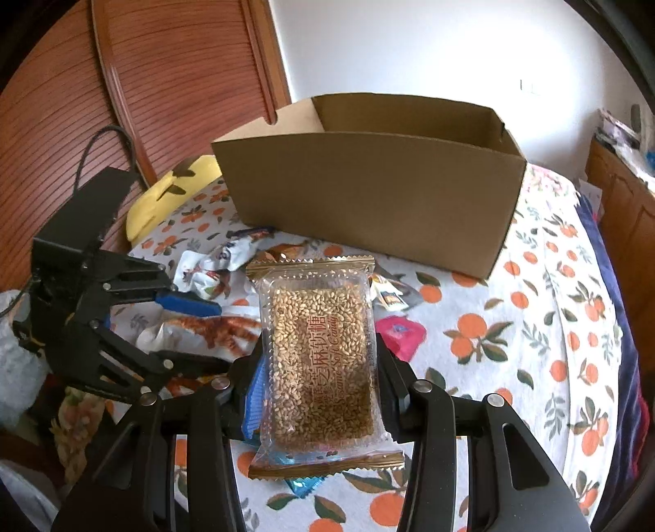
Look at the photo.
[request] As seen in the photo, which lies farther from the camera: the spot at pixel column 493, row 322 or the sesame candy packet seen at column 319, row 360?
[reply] spot at pixel column 493, row 322
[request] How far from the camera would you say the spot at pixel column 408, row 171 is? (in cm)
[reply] 16.9
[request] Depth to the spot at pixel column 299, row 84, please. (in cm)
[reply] 176.4
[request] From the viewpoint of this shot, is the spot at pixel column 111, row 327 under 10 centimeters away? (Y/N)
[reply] N
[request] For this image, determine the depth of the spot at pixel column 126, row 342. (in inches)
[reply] 5.0
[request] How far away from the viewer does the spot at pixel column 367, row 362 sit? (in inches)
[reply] 3.7
